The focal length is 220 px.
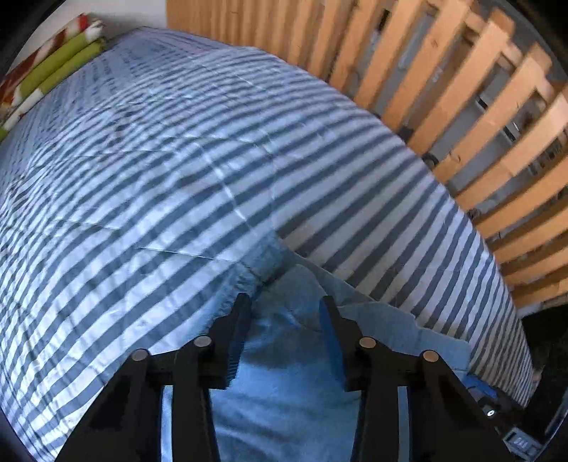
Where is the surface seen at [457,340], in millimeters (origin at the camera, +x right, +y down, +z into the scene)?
(165, 94, 142)

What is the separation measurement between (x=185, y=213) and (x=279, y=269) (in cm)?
8.9

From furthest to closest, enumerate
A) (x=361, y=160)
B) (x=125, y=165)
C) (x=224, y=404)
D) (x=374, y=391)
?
(x=361, y=160)
(x=125, y=165)
(x=224, y=404)
(x=374, y=391)

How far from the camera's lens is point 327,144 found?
0.726 feet

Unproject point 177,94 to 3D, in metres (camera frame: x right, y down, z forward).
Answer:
(-0.150, -0.209, 0.230)

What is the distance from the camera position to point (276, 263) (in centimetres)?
15.3

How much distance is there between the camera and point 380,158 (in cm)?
22.6

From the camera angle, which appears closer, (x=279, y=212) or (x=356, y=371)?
(x=356, y=371)

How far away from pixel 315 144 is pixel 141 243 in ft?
0.64

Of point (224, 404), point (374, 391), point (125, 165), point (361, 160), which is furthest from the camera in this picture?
point (361, 160)

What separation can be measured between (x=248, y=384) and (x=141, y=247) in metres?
0.13

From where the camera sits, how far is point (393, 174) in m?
0.22

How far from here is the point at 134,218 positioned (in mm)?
156

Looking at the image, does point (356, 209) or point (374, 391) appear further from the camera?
point (356, 209)

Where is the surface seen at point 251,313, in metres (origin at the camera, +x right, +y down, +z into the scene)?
(-0.021, 0.047, 0.136)

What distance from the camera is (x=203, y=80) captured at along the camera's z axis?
249 millimetres

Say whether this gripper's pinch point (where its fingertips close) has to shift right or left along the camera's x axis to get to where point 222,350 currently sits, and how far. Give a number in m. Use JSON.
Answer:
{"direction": "left", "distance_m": 0.023}

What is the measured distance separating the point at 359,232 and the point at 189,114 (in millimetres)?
232

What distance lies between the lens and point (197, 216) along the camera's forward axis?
16.6 cm

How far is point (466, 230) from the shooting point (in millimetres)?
209

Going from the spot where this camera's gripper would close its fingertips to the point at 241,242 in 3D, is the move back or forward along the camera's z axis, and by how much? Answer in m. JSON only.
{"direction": "forward", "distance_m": 0.035}

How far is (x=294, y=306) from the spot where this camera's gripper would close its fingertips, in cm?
1.7

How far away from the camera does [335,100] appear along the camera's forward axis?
26.5 centimetres

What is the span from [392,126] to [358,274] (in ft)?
0.81

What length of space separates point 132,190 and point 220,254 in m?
0.11

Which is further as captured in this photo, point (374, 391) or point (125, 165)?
point (125, 165)

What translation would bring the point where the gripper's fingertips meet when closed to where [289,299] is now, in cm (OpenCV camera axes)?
(0.4, 0.4, 1.4)
